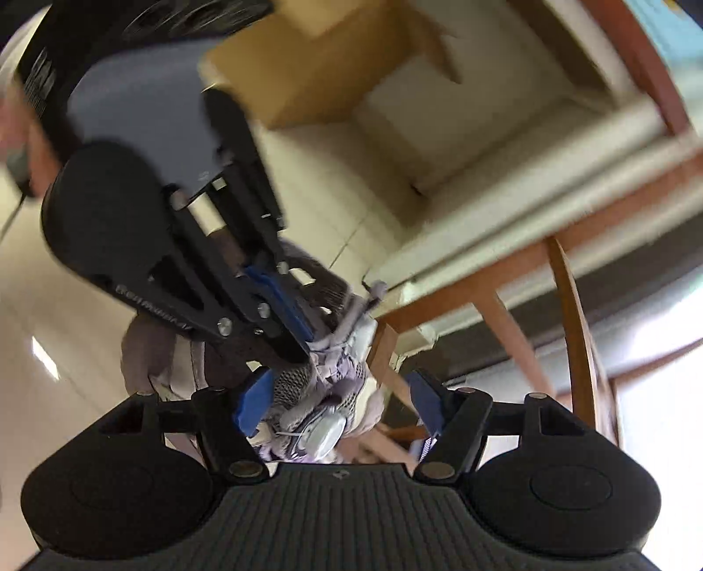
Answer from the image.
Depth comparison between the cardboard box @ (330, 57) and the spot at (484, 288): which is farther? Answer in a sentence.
Between the cardboard box @ (330, 57) and the spot at (484, 288), the one lying at greater depth is the cardboard box @ (330, 57).

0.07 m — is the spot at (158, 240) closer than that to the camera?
No

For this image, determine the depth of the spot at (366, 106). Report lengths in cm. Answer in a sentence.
The camera is separated from the spot at (366, 106) by 108.3 cm.

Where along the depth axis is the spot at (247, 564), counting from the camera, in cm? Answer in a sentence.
The spot at (247, 564) appears at a camera distance of 3.2 cm.

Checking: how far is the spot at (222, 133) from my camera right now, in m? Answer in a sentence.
Along the camera's viewing axis, the spot at (222, 133) is 0.133 m out.

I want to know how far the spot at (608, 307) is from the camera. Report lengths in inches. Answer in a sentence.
Looking through the camera, the spot at (608, 307) is about 14.6 in away.

